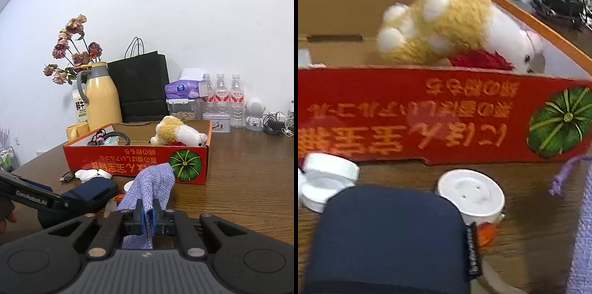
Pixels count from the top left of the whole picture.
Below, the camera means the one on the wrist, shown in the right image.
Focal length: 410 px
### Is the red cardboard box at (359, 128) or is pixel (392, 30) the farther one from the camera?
pixel (392, 30)

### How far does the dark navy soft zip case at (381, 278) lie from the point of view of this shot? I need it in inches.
5.9 inches

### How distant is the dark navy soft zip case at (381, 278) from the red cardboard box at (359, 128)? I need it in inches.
4.0 inches

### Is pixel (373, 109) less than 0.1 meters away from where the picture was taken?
no

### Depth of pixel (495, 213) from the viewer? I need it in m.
0.229 meters

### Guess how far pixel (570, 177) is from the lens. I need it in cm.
29.3 centimeters

